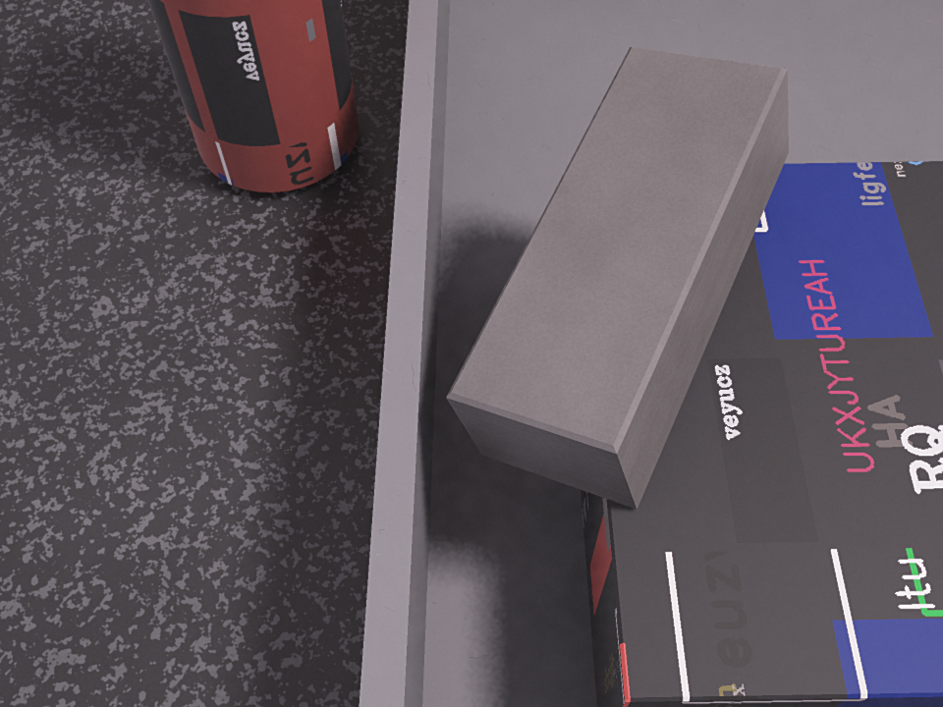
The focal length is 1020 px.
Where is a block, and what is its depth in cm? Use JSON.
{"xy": [627, 273], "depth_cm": 25.6}
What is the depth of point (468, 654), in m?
0.303
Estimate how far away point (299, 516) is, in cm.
32.9
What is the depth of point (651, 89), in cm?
28.5
